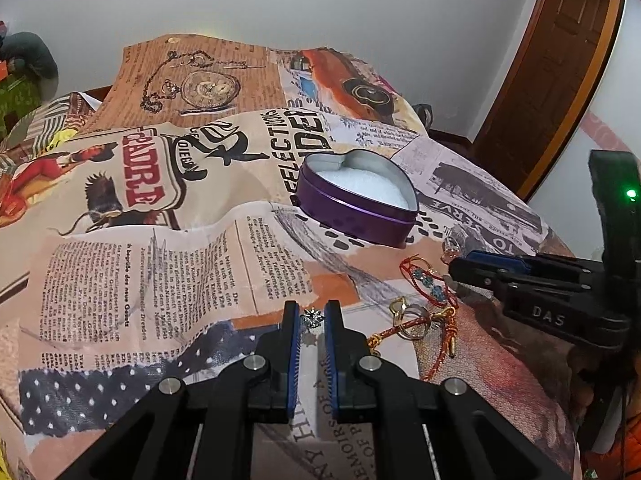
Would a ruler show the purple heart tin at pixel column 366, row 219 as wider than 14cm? No.
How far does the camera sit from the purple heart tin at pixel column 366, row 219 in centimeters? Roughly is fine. 20cm.
